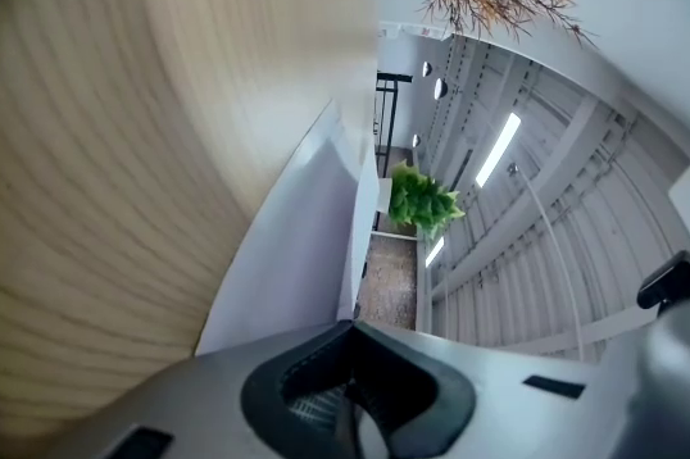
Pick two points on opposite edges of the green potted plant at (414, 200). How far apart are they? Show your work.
Real size ~ 18.5 cm
Opposite edges: (391, 187), (448, 221)
Apparent size = sqrt((448 - 391)**2 + (221 - 187)**2) = 66 px
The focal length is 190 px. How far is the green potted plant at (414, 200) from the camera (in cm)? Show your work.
Depth = focal length * real size / apparent size = 190 * 18.5 / 66 = 53.3 cm
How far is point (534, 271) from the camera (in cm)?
192.6
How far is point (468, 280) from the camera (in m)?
3.45
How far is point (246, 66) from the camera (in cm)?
6.5
